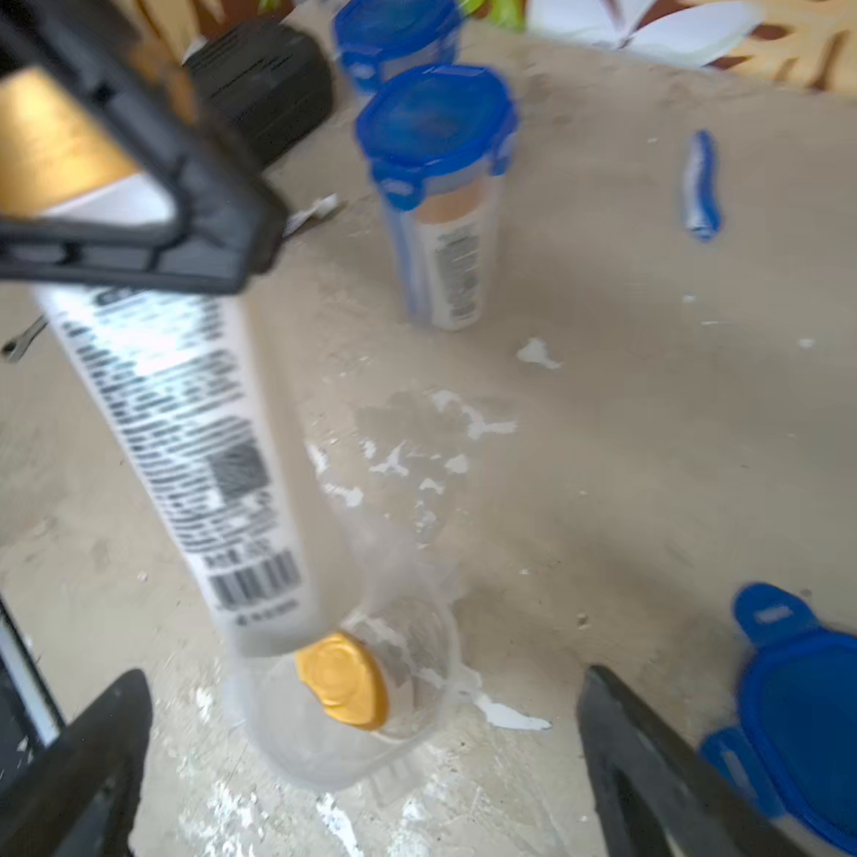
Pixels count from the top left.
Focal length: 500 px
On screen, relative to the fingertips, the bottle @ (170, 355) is higher.
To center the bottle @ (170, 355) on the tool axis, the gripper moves 3.7 cm to the left and 5.5 cm up.
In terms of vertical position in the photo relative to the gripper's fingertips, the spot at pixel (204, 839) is further down.
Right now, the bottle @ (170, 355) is 7.1 cm from the gripper tips.
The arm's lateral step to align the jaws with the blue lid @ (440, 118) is 4.1 cm to the right.
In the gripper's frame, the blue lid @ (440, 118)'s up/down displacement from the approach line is 10.1 cm up.
